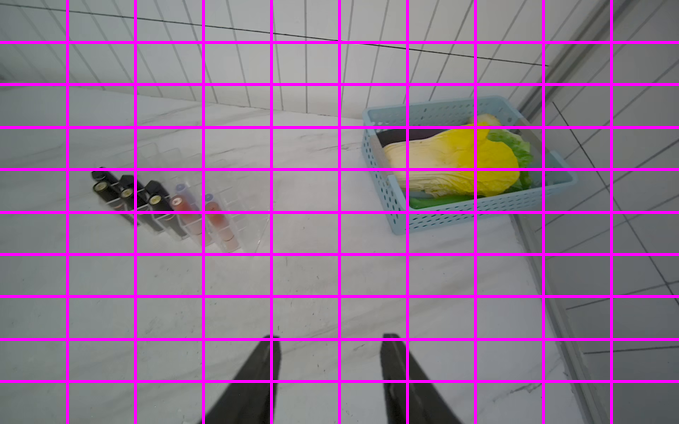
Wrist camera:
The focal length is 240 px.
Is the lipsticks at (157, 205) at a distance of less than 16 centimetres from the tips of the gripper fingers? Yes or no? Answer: No.
